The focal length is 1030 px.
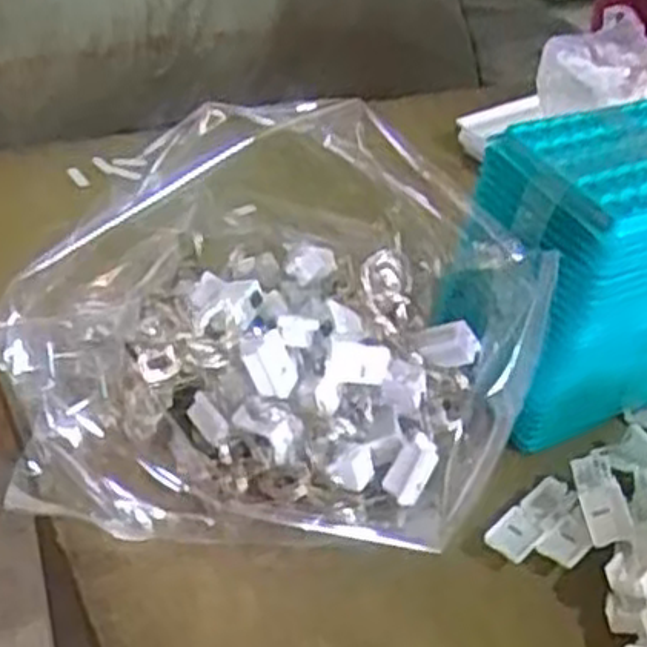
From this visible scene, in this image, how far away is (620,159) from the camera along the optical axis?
46.2cm

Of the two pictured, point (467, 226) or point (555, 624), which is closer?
point (555, 624)

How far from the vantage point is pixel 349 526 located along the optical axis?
1.396 feet

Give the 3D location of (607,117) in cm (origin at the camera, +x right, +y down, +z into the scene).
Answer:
(13.2, -9.5, 48.4)

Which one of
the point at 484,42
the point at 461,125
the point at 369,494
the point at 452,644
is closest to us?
the point at 452,644

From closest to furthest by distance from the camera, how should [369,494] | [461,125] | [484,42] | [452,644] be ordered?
[452,644]
[369,494]
[461,125]
[484,42]

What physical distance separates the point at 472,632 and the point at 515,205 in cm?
18.9

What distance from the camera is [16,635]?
116.9cm

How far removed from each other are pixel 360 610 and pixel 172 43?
106.1cm

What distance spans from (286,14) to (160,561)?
1.059 meters

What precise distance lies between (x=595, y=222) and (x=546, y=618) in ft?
0.558

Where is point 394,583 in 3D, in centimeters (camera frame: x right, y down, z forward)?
(3.1, 11.2, 43.7)

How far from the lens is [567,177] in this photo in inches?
17.59

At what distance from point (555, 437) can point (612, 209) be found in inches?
5.01

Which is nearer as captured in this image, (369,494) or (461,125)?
(369,494)

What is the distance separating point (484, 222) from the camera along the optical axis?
18.81 inches

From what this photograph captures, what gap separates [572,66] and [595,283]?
0.212 meters

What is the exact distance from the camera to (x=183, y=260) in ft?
1.695

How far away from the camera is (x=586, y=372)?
0.479m

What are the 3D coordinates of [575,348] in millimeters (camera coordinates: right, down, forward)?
(113, 11, 457)

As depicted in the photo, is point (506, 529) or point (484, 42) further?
point (484, 42)

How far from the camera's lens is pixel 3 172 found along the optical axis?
63.6cm

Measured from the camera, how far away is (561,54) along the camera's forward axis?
60.0 centimetres
